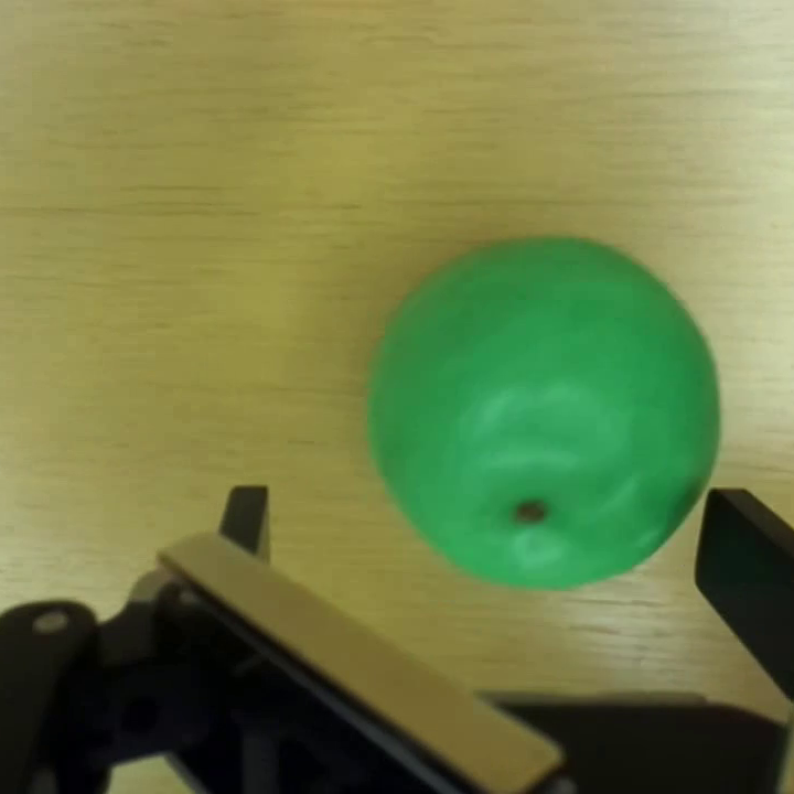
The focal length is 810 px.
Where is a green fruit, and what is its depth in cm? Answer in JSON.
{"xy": [545, 389], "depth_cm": 16.0}
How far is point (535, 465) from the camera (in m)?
0.16
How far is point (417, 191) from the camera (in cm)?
22.2
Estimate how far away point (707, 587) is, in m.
0.16
